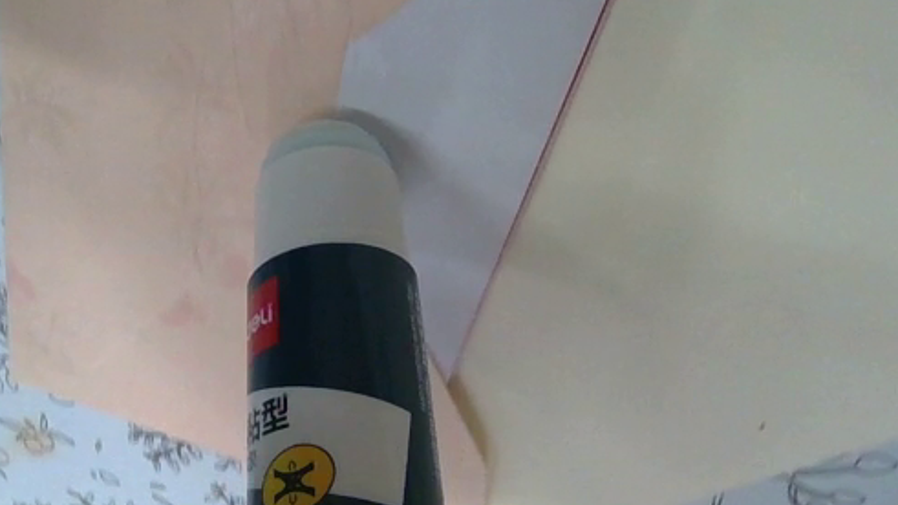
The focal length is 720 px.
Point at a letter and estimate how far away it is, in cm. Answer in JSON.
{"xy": [489, 61], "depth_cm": 10.7}
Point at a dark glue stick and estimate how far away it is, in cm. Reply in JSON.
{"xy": [341, 410], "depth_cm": 8.4}
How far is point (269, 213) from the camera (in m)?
0.103
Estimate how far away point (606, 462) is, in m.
0.135
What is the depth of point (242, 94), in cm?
11.8
